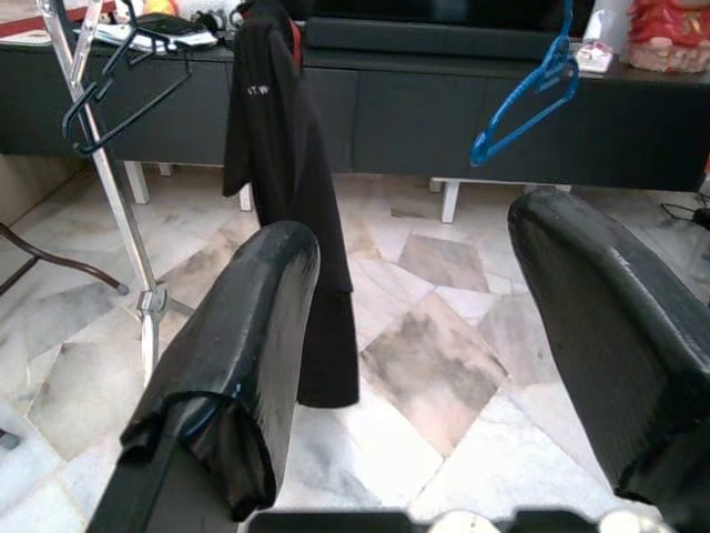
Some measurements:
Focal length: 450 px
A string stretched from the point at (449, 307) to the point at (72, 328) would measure 996 millimetres.
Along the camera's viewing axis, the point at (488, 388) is 1042 millimetres out.
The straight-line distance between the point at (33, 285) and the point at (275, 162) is 1051 millimetres.
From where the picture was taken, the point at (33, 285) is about 1252 millimetres away.
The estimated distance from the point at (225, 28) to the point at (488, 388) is 1328 millimetres.
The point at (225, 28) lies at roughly 1424 millimetres from the camera.
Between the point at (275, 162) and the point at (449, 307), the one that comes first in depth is the point at (275, 162).
